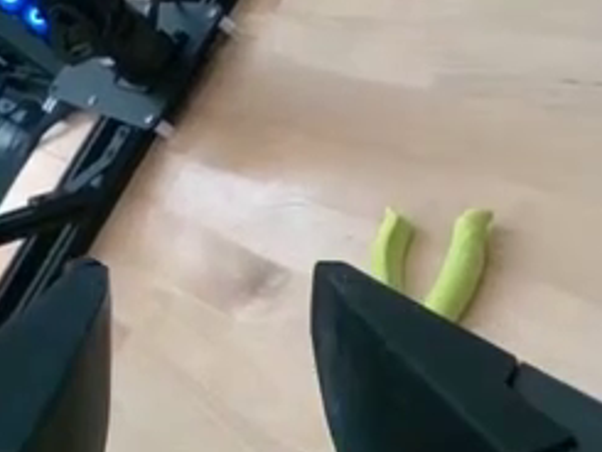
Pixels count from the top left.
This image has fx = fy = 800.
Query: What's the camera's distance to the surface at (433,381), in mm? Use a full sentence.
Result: Seen from the camera, the surface at (433,381) lies at a depth of 77mm.
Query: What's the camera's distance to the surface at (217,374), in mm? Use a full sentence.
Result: Seen from the camera, the surface at (217,374) lies at a depth of 520mm.
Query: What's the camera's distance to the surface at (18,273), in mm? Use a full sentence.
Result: Seen from the camera, the surface at (18,273) lies at a depth of 677mm.
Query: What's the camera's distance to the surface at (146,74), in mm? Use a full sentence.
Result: Seen from the camera, the surface at (146,74) lies at a depth of 668mm.
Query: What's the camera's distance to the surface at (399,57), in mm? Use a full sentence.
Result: Seen from the camera, the surface at (399,57) lies at a depth of 550mm.
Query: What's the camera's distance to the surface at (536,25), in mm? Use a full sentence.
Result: Seen from the camera, the surface at (536,25) lies at a depth of 494mm.
